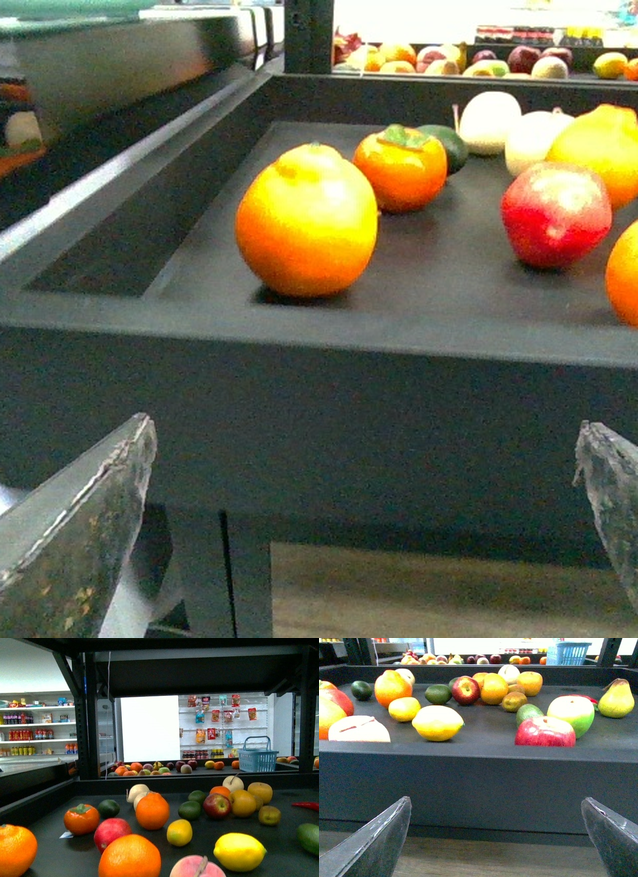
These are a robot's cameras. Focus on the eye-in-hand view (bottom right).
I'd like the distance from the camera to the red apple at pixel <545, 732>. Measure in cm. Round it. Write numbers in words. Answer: twenty-six centimetres
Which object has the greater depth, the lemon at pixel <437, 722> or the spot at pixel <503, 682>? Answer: the spot at pixel <503, 682>
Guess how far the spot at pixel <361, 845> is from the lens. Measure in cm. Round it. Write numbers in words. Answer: seven centimetres
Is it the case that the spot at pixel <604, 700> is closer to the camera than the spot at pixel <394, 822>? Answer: no
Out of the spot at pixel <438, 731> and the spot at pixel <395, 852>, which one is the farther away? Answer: the spot at pixel <438, 731>
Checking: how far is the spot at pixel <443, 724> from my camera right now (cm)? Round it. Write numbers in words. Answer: thirty-four centimetres
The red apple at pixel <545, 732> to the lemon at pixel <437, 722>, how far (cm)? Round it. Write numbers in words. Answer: eighteen centimetres
